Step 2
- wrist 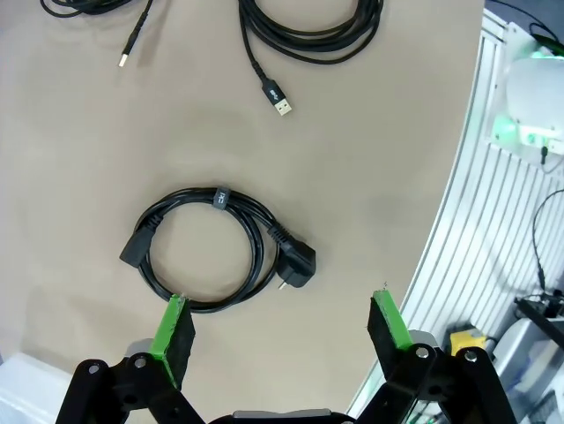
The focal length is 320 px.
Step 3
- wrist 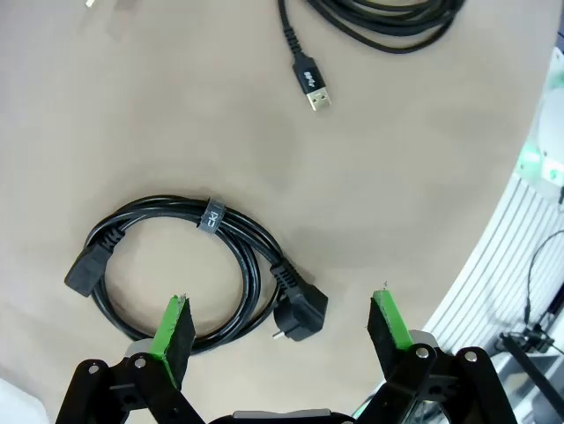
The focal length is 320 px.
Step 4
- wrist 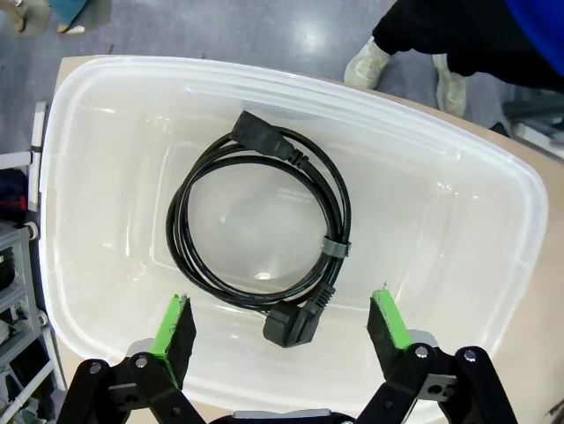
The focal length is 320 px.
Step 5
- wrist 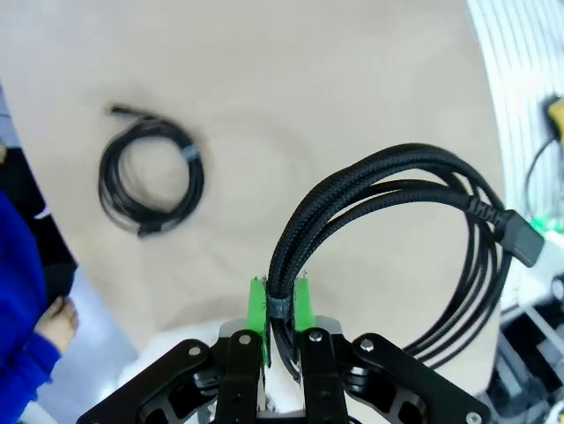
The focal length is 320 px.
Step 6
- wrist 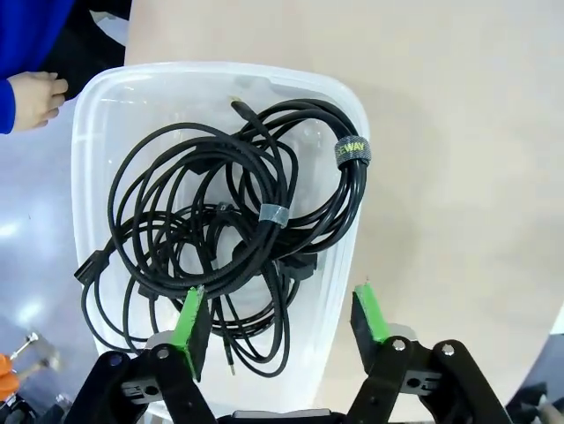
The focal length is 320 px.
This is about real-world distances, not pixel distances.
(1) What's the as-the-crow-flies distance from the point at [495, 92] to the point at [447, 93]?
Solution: ~59 millimetres
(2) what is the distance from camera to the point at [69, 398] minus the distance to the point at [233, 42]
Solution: ~1741 millimetres
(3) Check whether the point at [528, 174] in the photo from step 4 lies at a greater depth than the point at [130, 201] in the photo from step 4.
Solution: no
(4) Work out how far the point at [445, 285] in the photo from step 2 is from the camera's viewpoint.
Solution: ~542 millimetres
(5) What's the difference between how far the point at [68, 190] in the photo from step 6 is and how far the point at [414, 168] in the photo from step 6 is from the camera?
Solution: ~1054 millimetres
